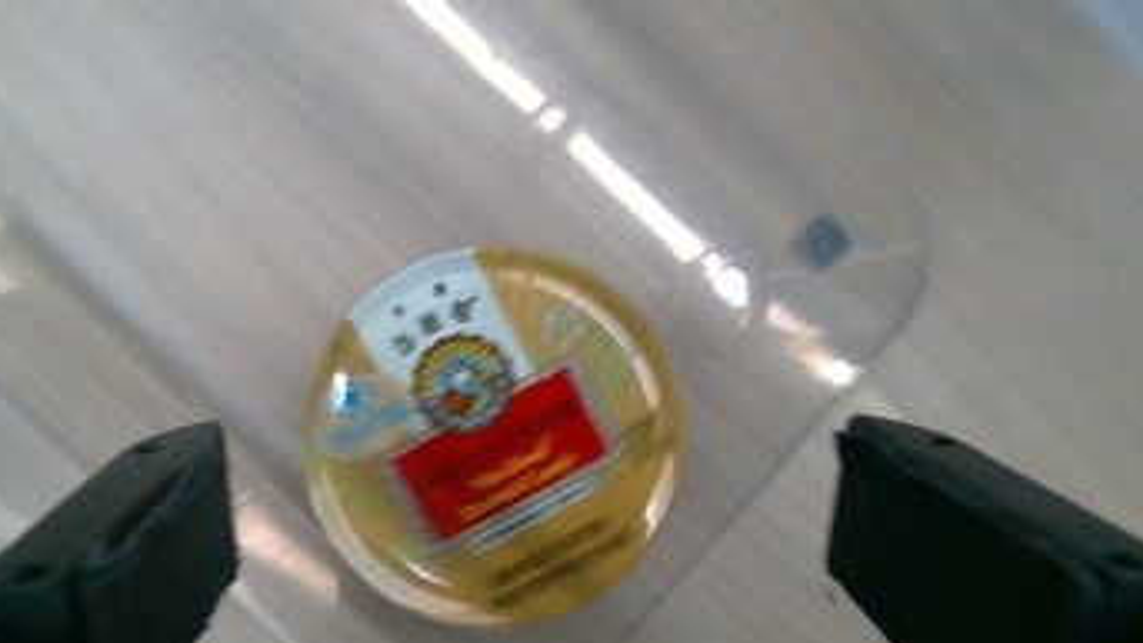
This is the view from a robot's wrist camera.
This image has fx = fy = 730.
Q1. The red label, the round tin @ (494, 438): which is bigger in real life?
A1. The round tin

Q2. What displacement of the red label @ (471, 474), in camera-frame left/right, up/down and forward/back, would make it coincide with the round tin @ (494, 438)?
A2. 0.4 cm to the right, then 0.7 cm up, then 0.0 cm back

